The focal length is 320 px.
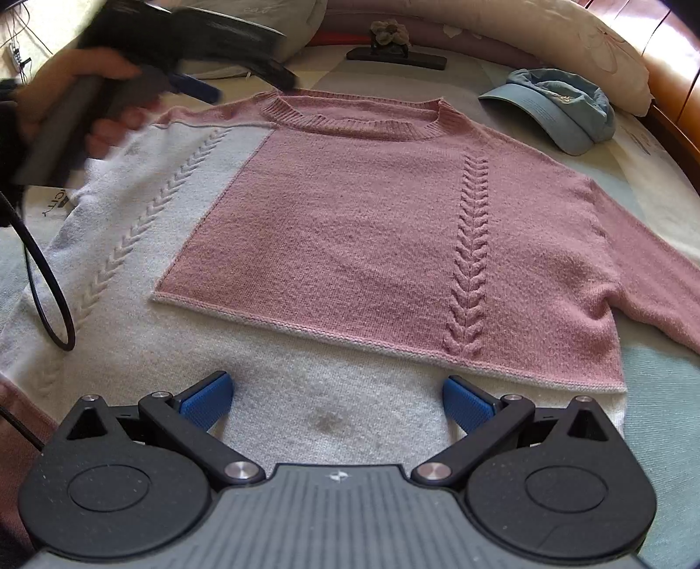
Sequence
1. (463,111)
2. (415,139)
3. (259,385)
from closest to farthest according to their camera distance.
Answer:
(259,385), (415,139), (463,111)

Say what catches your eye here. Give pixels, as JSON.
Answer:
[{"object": "bed", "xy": [656, 394]}]

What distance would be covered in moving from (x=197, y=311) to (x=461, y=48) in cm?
69.0

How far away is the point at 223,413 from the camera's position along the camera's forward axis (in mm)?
138

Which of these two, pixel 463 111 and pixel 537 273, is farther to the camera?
pixel 463 111

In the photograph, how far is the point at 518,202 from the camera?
21.4 cm

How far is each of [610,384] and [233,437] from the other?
0.20m

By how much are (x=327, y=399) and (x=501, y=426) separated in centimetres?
8.7

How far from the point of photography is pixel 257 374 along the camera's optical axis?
14.9cm

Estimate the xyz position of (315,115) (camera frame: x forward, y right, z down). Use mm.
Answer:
(275, -22, -176)

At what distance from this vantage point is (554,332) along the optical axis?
155mm

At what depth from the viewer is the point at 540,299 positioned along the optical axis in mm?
167

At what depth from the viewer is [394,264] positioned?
18.1 cm

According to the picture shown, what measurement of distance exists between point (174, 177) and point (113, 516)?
0.27 metres

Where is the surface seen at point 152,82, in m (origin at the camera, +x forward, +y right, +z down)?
(0.158, -0.127, -0.149)

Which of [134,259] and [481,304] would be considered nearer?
[481,304]

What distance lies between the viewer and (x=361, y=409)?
0.458 feet

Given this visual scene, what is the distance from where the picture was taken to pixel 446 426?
0.13 metres
